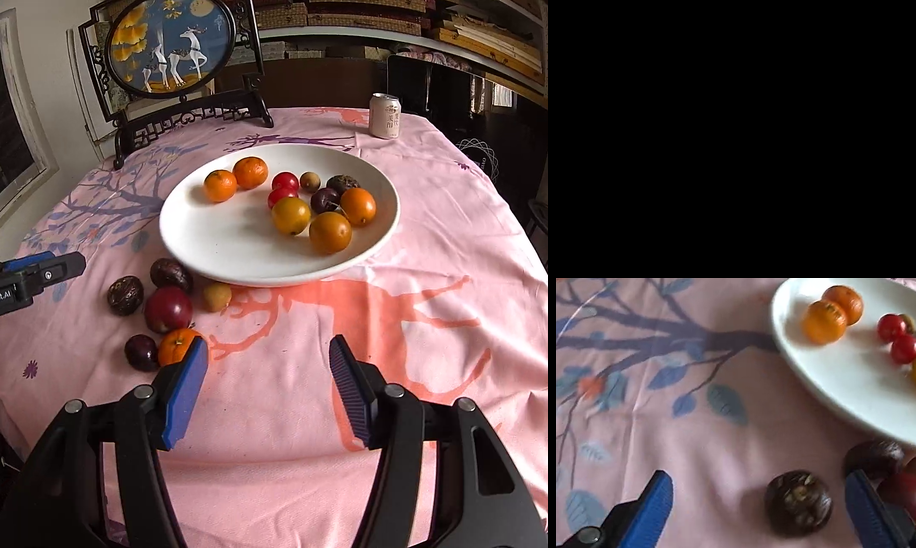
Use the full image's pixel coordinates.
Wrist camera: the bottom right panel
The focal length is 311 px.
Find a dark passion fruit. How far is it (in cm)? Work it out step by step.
Position in the image: (798, 503)
Edge pixels: (767, 515), (829, 492)
Size in pixels = sqrt((829 - 767)**2 + (515 - 492)**2) = 66 px
Actual size ~ 3.8 cm
Distance from the camera = focal length * actual size / size in pixels = 311 * 3.8 / 66 = 17.9 cm
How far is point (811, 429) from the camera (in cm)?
22.3
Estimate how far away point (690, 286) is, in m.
0.329
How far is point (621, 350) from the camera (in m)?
0.252
